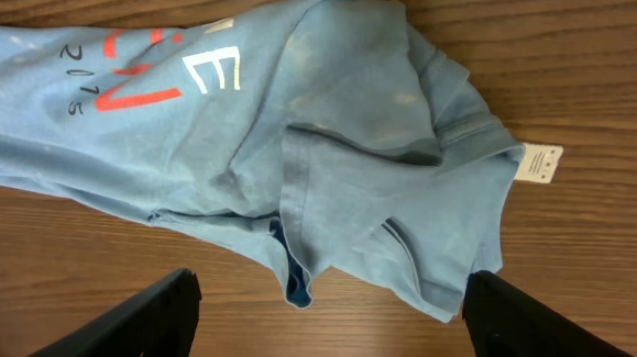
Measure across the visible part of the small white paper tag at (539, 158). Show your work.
Real size ≈ 2.5 cm
Edge pixels: (534, 182), (543, 145)
Apparent size = √((543 − 534)² + (182 − 145)²) = 38 px
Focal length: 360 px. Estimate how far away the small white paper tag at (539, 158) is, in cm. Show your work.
Distance = focal length × real size / apparent size = 360 × 2.5 / 38 = 23.7 cm
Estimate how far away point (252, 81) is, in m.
0.196
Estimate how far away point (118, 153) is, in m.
0.238
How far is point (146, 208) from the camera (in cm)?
25.8
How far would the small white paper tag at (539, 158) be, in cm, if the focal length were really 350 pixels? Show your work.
Distance = focal length × real size / apparent size = 350 × 2.5 / 38 = 23.0 cm
